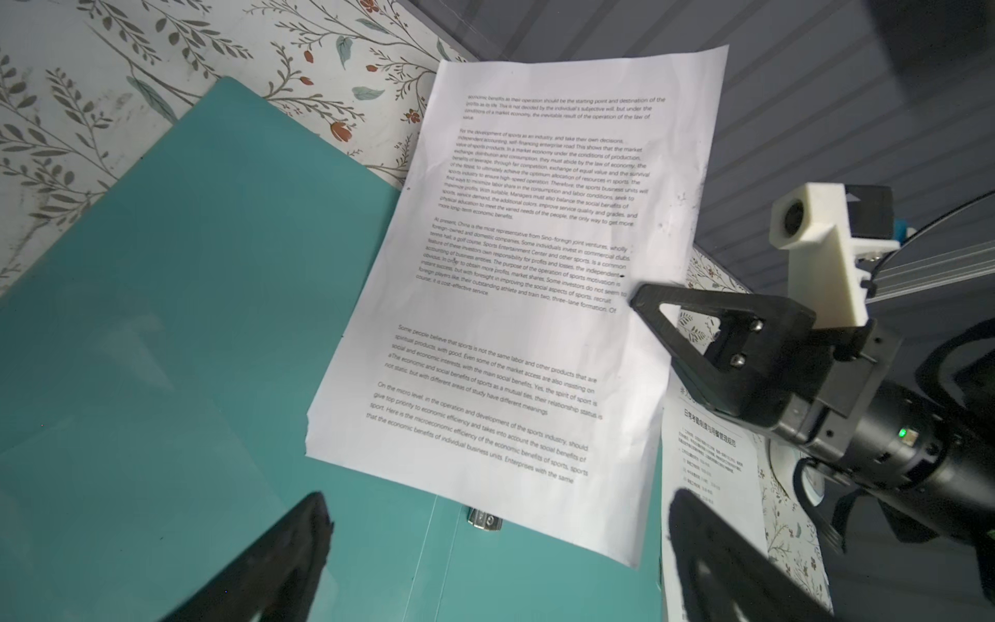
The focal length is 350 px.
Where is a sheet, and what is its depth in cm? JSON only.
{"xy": [492, 387], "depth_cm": 22.0}
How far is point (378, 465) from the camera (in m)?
0.214
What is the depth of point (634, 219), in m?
0.227
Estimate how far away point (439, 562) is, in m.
0.228
